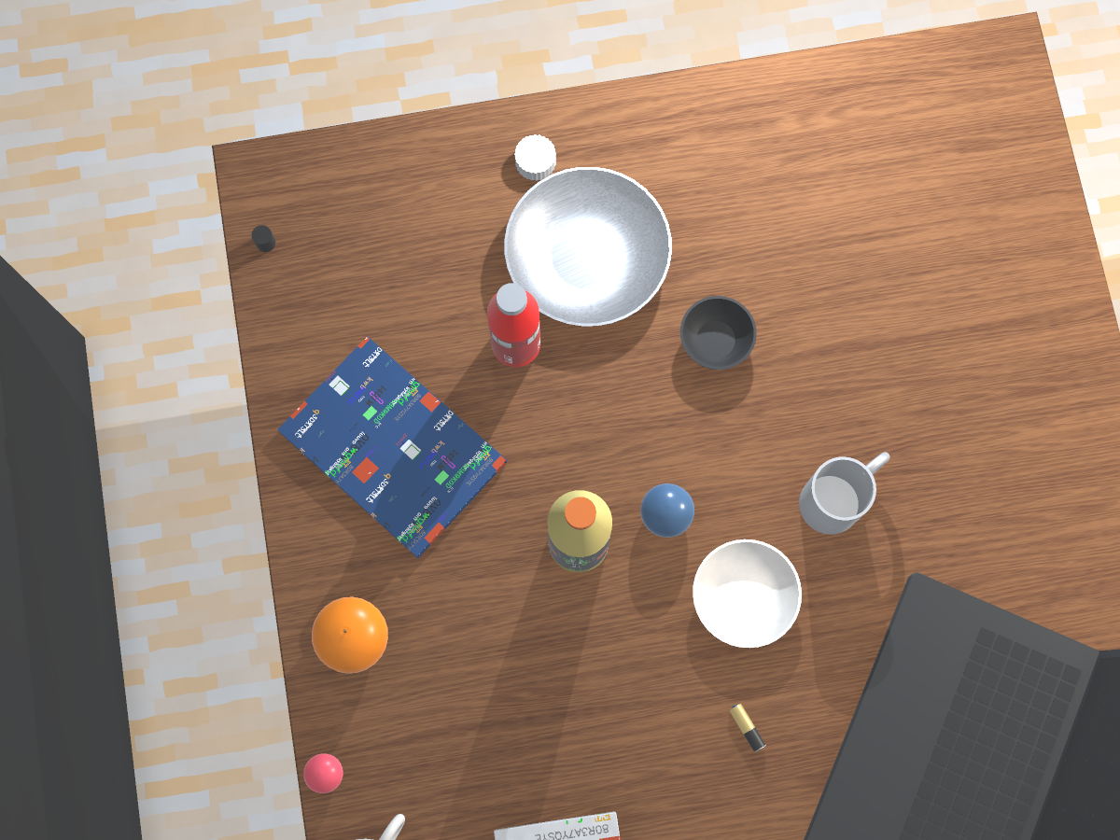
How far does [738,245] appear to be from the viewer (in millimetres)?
1843

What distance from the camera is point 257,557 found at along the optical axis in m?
2.41

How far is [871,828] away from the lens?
1691 mm

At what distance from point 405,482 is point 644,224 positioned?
15.26 inches

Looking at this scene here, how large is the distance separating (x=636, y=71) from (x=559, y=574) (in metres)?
1.09

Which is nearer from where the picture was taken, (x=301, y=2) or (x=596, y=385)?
(x=596, y=385)

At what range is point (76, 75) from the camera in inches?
101.45

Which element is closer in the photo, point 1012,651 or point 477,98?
point 1012,651

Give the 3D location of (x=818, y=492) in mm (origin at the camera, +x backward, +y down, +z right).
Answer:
(-1776, 77, 276)

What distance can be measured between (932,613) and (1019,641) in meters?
0.09

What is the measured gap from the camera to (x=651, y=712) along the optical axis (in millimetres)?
1729

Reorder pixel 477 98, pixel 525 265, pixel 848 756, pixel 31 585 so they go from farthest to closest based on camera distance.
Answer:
pixel 477 98
pixel 31 585
pixel 525 265
pixel 848 756

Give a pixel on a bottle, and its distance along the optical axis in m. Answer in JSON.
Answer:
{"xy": [579, 530], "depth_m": 1.600}

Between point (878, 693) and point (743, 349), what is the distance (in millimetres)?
391

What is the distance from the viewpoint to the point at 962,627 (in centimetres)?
173.6

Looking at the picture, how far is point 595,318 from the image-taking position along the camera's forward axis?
1799 millimetres

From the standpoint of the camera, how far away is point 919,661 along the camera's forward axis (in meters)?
1.73

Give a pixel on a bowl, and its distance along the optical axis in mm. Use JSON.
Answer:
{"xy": [588, 245], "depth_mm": 1838}

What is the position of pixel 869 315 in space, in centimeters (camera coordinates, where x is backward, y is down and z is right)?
(-182.5, -11.6, 34.0)
